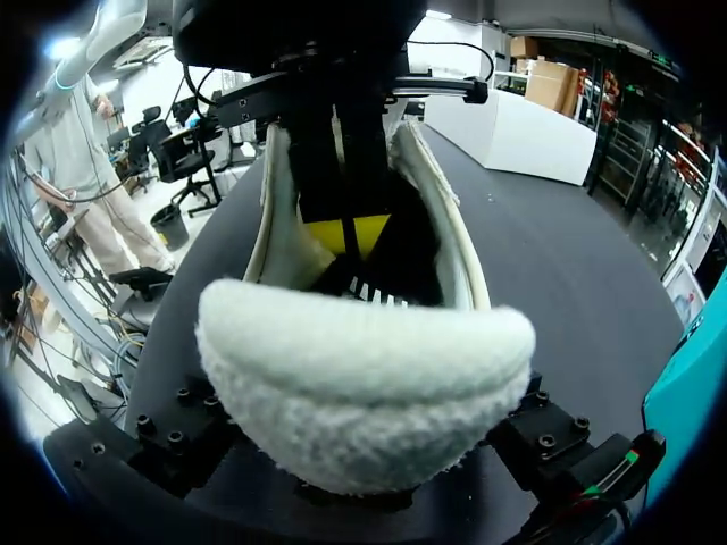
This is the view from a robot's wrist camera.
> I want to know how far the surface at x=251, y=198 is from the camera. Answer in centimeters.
27.1 centimeters
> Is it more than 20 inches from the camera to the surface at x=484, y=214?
no
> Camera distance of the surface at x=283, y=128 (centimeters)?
10.3 centimeters
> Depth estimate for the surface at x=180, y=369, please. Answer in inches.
4.6 inches
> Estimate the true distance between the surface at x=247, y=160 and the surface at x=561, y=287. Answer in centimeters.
195.1 centimeters
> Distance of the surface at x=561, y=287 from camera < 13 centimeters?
no
